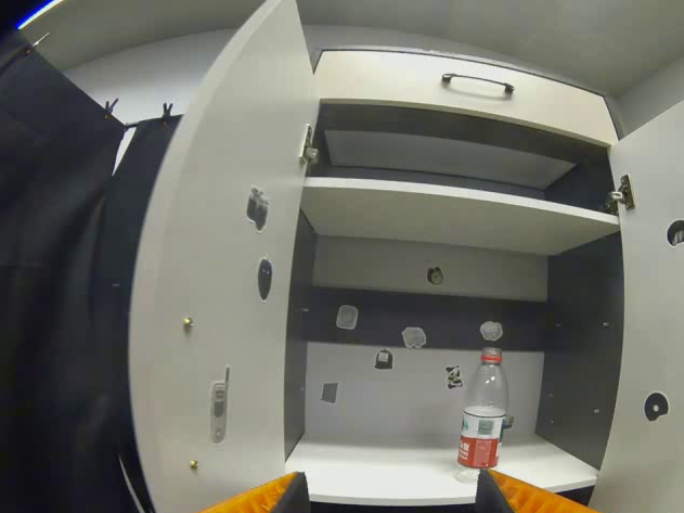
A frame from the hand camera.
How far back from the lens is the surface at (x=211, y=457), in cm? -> 18.7 centimetres
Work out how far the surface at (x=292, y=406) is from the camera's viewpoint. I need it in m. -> 0.489 metres
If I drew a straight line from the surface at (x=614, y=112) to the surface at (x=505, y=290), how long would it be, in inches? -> 18.9 inches
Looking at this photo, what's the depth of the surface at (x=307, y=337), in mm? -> 663 millimetres
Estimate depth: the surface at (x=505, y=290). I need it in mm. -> 670 millimetres
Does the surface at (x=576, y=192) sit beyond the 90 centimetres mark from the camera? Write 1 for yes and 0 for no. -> 0
